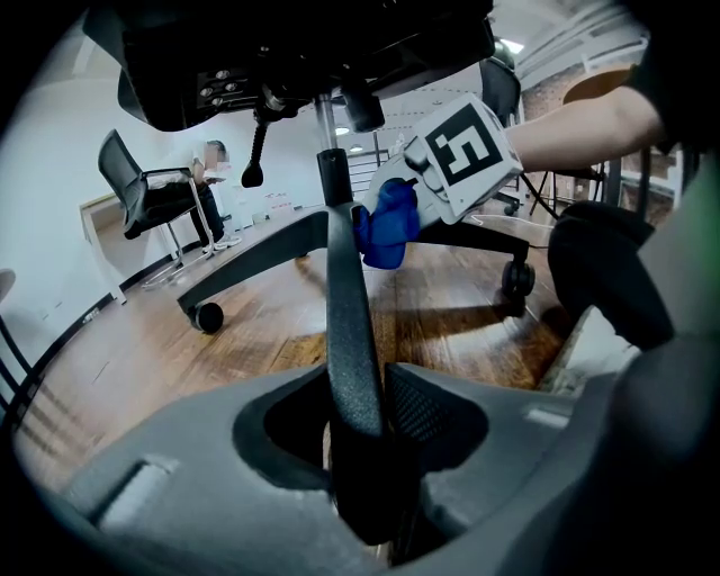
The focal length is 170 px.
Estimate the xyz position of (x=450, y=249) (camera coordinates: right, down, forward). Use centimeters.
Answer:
(26.9, -10.9, 47.0)

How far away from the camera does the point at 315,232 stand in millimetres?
257

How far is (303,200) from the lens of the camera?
11.605 feet

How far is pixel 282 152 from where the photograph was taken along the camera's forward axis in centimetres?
279.1

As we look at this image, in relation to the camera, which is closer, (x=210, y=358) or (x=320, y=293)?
(x=210, y=358)

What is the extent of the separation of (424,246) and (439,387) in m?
0.502

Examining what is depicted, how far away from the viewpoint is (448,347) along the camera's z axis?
20.3cm

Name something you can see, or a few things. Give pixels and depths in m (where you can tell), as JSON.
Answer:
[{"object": "black chair leg", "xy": [343, 294], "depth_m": 0.112}, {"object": "seat underside", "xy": [282, 57]}, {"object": "caster", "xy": [205, 318], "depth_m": 0.258}]

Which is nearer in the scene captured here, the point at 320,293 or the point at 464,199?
the point at 464,199

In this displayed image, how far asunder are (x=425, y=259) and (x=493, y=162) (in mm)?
354

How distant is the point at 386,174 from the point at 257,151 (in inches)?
9.96

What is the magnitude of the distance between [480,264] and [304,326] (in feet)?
1.377

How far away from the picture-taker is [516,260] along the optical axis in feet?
0.781

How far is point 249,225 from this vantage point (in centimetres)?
263.1

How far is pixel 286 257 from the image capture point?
0.256m

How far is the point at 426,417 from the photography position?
0.209 ft

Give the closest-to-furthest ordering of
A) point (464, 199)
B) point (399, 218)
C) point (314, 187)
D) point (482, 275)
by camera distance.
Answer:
point (464, 199) < point (399, 218) < point (482, 275) < point (314, 187)

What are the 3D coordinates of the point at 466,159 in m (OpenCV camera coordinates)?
(0.081, -0.098, 0.101)
